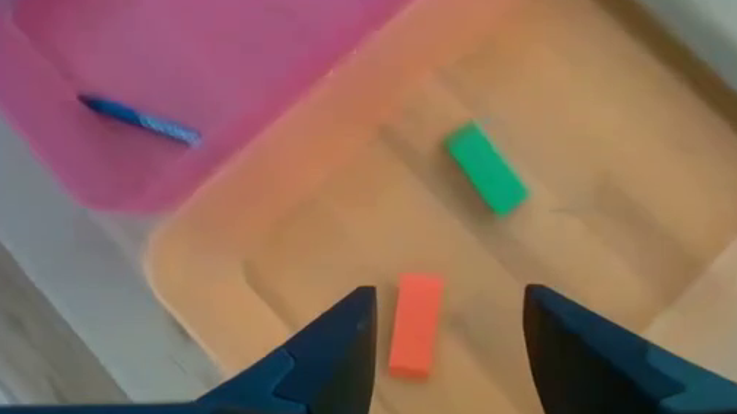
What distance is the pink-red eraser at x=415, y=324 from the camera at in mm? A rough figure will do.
224 mm
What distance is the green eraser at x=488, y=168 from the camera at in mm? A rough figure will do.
233 mm
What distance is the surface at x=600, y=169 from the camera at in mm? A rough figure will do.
235 mm
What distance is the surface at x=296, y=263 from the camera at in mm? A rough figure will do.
243 mm
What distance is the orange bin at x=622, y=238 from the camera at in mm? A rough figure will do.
228 mm
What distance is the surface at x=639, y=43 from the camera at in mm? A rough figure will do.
243 mm
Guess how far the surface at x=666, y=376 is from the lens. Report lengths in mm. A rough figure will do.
61 mm
